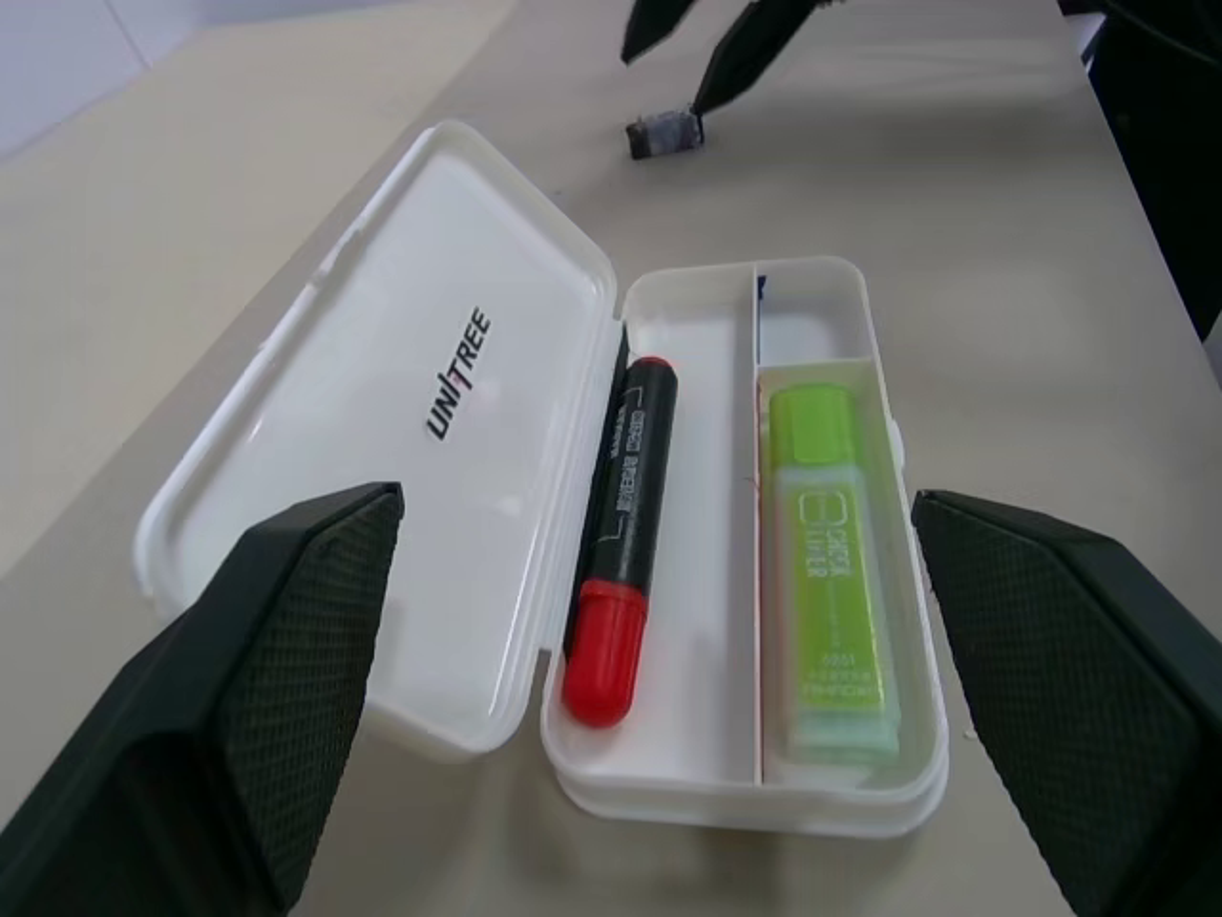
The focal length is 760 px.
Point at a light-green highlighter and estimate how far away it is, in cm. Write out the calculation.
Location: (837, 669)
Endpoints: (777, 579), (878, 571)
Apparent size = sqrt((878 - 777)^2 + (579 - 571)^2) = 101 px
Actual size: about 2.6 cm
Depth = focal length * actual size / apparent size = 760 * 2.6 / 101 = 19.6 cm
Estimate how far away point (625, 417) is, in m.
0.24
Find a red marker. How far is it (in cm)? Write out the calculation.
Location: (613, 600)
Endpoints: (595, 537), (653, 547)
Apparent size = sqrt((653 - 595)^2 + (547 - 537)^2) = 59 px
Actual size: about 1.6 cm
Depth = focal length * actual size / apparent size = 760 * 1.6 / 59 = 20.6 cm
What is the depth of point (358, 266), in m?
0.18
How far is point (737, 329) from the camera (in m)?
0.28
